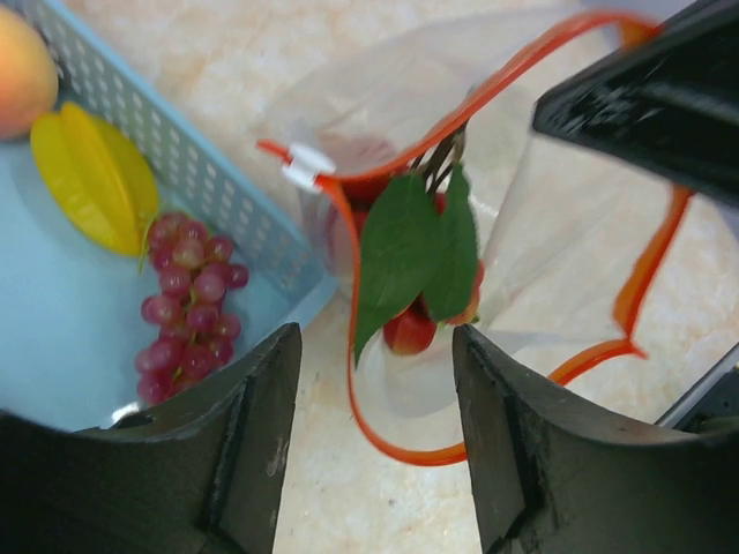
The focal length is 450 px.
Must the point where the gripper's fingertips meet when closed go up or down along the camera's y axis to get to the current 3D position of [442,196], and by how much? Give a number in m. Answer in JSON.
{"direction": "up", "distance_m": 0.053}

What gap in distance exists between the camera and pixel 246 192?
0.843 ft

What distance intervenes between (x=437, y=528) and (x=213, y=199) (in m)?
0.273

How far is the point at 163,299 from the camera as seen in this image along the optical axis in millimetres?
257

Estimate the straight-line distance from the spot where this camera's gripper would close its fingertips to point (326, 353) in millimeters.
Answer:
187

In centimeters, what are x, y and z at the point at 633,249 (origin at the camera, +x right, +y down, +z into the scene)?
(27.9, -3.0, 48.4)

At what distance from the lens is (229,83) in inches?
14.61

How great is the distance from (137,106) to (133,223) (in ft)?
0.228

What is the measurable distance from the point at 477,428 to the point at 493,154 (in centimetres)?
39.0

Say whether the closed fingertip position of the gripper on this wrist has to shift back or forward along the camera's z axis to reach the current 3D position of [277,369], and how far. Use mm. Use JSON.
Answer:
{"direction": "back", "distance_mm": 33}

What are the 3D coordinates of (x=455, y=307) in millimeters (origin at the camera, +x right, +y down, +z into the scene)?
(38, 14, 215)

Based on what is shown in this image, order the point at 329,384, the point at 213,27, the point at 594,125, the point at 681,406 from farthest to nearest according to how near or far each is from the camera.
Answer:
1. the point at 681,406
2. the point at 213,27
3. the point at 329,384
4. the point at 594,125

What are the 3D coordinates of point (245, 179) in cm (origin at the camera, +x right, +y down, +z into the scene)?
(-7.4, -5.6, 25.7)

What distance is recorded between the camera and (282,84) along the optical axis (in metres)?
0.389

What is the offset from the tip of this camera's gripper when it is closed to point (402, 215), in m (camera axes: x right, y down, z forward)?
(0.010, -0.044, 0.031)

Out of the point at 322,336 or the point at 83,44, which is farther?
the point at 322,336

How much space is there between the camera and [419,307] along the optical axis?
0.724 feet

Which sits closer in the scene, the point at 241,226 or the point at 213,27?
the point at 241,226

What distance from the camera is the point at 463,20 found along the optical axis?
1.654 ft

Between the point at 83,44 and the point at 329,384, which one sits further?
the point at 329,384

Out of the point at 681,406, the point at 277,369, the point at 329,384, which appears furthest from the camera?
the point at 681,406

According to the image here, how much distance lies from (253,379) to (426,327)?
14.2 centimetres

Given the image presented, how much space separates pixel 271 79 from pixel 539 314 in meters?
0.316

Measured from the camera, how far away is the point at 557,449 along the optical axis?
0.207 ft

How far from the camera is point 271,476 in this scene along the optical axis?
0.111m

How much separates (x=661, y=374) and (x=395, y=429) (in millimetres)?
292

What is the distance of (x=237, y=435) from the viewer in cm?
8.4
